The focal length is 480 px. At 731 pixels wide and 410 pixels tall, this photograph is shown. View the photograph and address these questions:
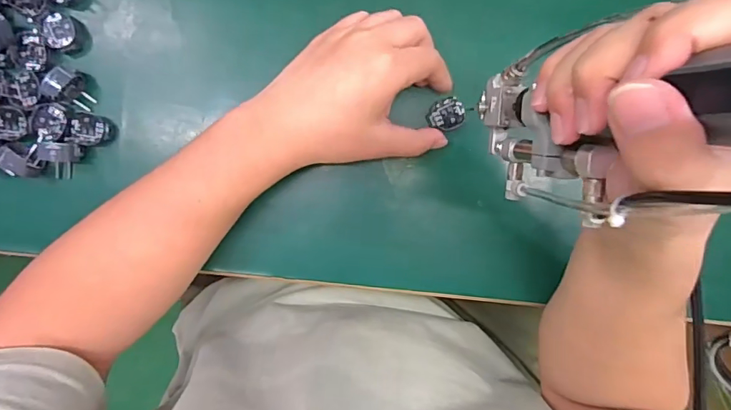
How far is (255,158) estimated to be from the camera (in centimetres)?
31.0

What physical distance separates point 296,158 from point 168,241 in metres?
0.10

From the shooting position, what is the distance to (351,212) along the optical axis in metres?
0.38

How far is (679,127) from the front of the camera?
14.1 centimetres

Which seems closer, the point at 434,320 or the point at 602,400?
the point at 602,400

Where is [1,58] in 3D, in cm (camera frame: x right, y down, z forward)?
(-27.0, -10.9, 35.2)

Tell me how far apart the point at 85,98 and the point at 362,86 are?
22.3 cm

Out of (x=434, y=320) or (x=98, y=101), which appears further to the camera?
(x=434, y=320)

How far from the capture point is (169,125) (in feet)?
1.23

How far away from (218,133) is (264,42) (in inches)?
3.85

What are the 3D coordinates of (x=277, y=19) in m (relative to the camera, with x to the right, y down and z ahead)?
(-0.069, -0.144, 0.369)

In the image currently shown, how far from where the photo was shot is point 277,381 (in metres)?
0.34

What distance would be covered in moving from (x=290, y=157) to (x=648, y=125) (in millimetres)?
220

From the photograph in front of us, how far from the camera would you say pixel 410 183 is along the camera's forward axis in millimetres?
384

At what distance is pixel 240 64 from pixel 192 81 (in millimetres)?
40

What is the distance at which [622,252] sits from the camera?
0.26 m

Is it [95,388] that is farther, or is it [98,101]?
[98,101]

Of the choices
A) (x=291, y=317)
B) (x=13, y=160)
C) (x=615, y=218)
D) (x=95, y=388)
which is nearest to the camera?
(x=615, y=218)

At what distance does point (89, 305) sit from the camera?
0.994 feet

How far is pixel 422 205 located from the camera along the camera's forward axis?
39.0 cm

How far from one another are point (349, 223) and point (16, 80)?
0.897ft

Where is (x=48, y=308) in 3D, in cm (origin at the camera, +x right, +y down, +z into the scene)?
(-20.4, 6.7, 30.7)

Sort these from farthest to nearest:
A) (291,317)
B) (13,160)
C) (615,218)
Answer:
1. (291,317)
2. (13,160)
3. (615,218)
